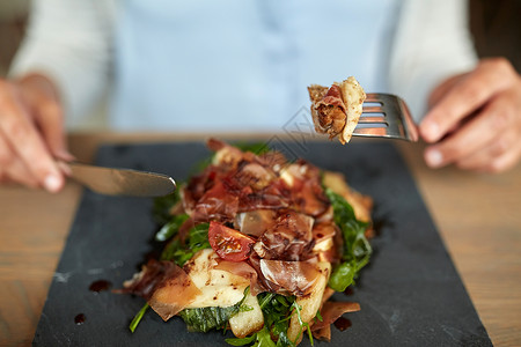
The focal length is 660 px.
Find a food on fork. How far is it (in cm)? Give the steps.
Location: (337, 108)
Endpoints: (330, 138), (344, 80)
Apparent span = sqrt((344 - 330)**2 + (138 - 80)**2) = 60 px
True span ~ 4.2 cm
Distance = focal length * true span / apparent span = 660 * 4.2 / 60 = 46.2 cm
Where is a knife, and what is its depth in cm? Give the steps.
Location: (122, 181)
Endpoints: (67, 170), (175, 189)
Apparent span = sqrt((175 - 67)**2 + (189 - 170)**2) = 110 px
True span ~ 9.2 cm
Distance = focal length * true span / apparent span = 660 * 9.2 / 110 = 55.2 cm
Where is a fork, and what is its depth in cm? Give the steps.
Location: (386, 118)
Endpoints: (362, 111), (417, 128)
Apparent span = sqrt((417 - 362)**2 + (128 - 111)**2) = 58 px
True span ~ 4.3 cm
Distance = focal length * true span / apparent span = 660 * 4.3 / 58 = 48.9 cm
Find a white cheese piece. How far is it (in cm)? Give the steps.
Location: (214, 282)
Endpoints: (191, 259), (235, 303)
Apparent span = sqrt((235 - 191)**2 + (303 - 259)**2) = 62 px
True span ~ 4.5 cm
Distance = focal length * true span / apparent span = 660 * 4.5 / 62 = 47.9 cm
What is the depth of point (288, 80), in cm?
77.9
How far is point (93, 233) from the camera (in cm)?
57.5
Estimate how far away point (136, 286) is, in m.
0.51
